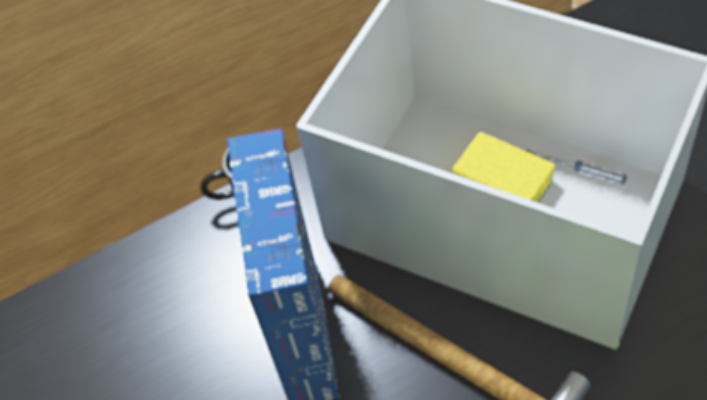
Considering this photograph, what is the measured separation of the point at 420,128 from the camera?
133.4 cm

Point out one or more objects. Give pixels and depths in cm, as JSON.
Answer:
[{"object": "box", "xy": [281, 268], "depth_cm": 93.3}, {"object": "screwdriver", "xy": [589, 170], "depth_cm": 124.8}, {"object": "hammer", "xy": [475, 370], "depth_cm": 109.9}, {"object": "sponge", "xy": [505, 168], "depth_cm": 124.0}]

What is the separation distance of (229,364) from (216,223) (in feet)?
0.661

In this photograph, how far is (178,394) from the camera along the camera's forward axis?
45.29 inches

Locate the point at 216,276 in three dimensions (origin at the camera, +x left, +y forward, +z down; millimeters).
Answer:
(167, 1237, 93)

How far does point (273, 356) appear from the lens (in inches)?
40.15

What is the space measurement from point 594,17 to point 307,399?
700mm

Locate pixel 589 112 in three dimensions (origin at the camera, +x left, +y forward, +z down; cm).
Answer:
(-29.2, 122.1, -10.9)

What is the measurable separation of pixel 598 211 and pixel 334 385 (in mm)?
397

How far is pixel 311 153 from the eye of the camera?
1104 mm

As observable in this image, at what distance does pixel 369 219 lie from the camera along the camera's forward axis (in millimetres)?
1159

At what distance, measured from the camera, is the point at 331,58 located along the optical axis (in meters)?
1.764

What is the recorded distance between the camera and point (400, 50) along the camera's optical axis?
1.263m

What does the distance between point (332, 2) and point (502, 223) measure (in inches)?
29.66

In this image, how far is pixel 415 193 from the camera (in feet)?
3.495
